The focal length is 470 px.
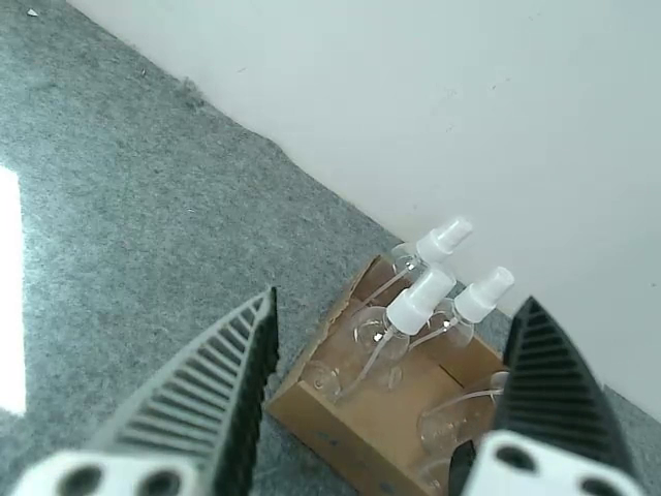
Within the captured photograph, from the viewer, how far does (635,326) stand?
538 mm

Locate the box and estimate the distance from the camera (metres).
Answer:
[351,434], 0.305 metres

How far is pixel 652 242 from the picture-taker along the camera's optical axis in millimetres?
476

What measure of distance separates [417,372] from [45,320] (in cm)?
30.6

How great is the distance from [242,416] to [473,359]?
0.388 metres

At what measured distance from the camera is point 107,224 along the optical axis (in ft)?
1.174

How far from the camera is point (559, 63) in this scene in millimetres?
406

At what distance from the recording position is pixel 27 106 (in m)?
0.383

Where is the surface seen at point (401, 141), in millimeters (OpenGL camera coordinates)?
(76, 112, -487)

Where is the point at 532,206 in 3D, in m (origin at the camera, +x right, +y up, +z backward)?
(0.213, 0.044, -0.490)

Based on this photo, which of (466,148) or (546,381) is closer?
(546,381)

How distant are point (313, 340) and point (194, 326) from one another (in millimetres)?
91

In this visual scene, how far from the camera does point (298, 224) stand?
0.475 m

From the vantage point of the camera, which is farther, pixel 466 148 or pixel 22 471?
pixel 466 148

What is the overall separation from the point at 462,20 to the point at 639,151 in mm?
203

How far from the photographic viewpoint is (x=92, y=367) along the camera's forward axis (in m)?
0.293

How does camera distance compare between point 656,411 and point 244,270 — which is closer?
point 244,270

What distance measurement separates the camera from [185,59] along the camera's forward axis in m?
0.497
